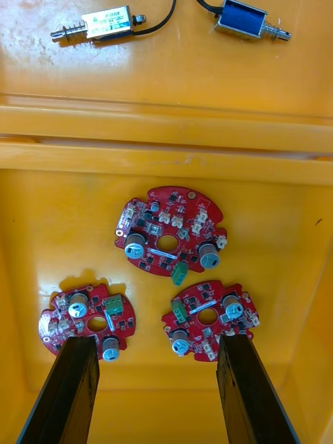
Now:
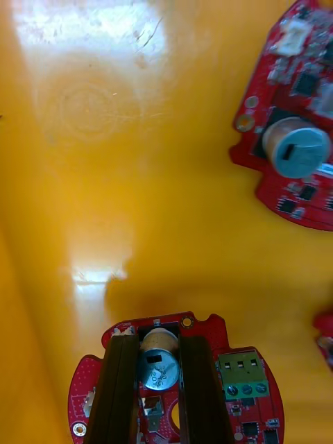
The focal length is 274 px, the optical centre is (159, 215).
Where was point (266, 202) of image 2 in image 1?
[132, 262]
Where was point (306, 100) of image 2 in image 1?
[142, 227]
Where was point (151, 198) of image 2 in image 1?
[81, 257]
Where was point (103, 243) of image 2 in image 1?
[57, 276]
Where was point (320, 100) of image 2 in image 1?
[147, 227]
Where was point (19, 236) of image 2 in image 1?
[14, 271]
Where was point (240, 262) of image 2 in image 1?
[124, 288]
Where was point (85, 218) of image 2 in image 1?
[49, 264]
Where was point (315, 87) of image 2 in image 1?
[144, 224]
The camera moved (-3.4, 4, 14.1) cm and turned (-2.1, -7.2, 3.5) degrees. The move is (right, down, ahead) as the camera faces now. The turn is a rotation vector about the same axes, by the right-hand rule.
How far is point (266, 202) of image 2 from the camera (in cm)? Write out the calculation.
Same point in image 1: (132, 262)
Lens distortion: small
Without the rotation = (132, 262) rotated by (2.1, 7.2, -3.5) degrees = (169, 252)
Parallax in x = 169 - 266 = -97 px
Pixels from centre = 169 - 159 = 10 px
Depth = (focal length * move right - pixels from centre * move ahead) / parallax = (274 * (-3.4) - 10 * 14.1) / (-97) = (-931.6 - 141) / (-97) = -1072.6 / (-97) = 11.1 cm
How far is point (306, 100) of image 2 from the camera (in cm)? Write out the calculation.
Same point in image 1: (142, 227)
Lens distortion: small
Without the rotation = (142, 227) rotated by (2.1, 7.2, -3.5) degrees = (177, 217)
Parallax in x = 177 - 306 = -129 px
Pixels from centre = 177 - 159 = 18 px
Depth = (focal length * move right - pixels from centre * move ahead) / parallax = (274 * (-3.4) - 18 * 14.1) / (-129) = (-931.6 - 253.8) / (-129) = -1185.4 / (-129) = 9.2 cm
